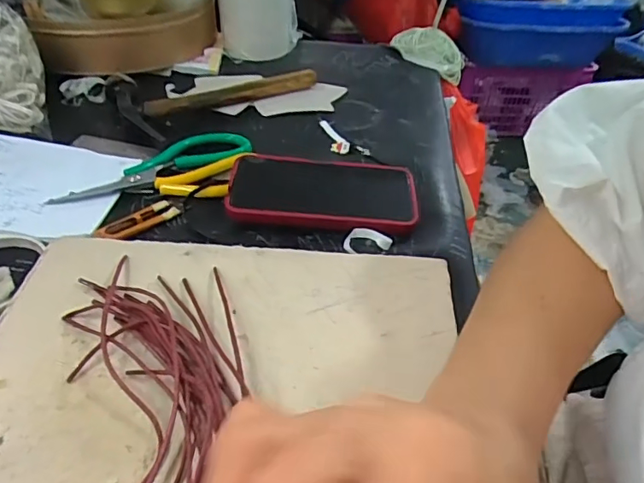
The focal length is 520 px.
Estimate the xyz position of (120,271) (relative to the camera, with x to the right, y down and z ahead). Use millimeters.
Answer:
(-141, 21, 364)

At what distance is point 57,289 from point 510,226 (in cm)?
159.3

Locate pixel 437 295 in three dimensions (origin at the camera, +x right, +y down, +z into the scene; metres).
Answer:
(0.081, 0.038, 0.362)

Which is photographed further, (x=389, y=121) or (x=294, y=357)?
(x=389, y=121)

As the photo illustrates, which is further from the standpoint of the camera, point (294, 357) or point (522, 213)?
point (522, 213)

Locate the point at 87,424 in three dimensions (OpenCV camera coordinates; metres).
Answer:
(-0.129, 0.100, 0.285)

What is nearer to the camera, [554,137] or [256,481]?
[256,481]

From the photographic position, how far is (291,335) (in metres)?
0.333

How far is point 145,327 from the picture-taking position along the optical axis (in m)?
0.325

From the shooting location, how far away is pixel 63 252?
0.384 metres

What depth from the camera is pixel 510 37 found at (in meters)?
1.885

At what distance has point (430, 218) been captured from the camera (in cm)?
47.1

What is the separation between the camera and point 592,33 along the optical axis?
2.025 m

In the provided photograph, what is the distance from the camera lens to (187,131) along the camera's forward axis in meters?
0.588

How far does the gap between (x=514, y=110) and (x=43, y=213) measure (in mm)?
2161

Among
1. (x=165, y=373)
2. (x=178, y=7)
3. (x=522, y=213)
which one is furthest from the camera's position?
(x=522, y=213)

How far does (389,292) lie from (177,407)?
0.526 feet

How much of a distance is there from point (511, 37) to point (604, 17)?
423mm

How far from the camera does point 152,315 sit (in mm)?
331

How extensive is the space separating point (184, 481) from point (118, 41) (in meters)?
0.532

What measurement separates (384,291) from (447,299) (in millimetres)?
44

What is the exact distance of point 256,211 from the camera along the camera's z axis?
0.436 m

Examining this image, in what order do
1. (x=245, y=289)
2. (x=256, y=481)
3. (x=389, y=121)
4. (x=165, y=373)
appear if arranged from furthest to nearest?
(x=389, y=121) → (x=245, y=289) → (x=165, y=373) → (x=256, y=481)
